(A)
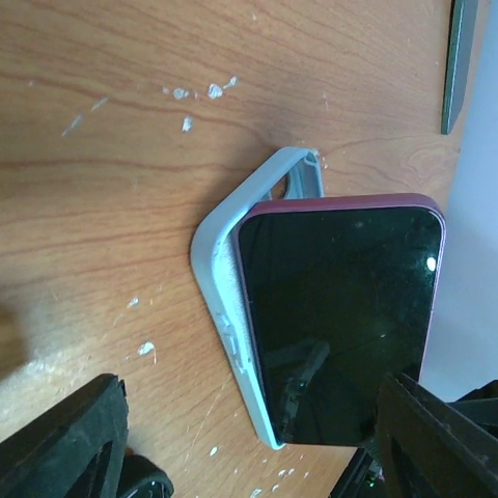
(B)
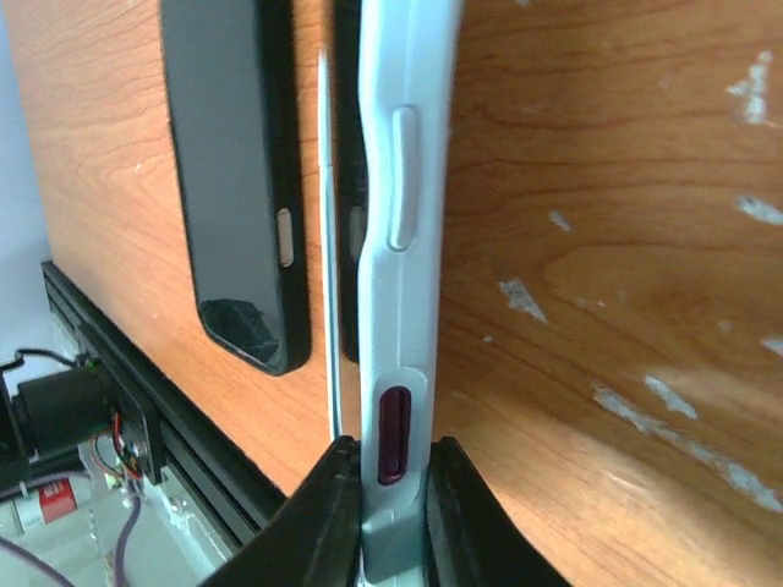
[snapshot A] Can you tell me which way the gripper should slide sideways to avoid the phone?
left

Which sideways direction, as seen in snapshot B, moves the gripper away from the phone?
right

